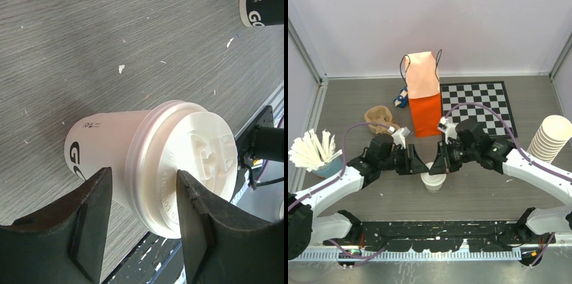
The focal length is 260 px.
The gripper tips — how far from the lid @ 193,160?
That's about 1.3 inches.
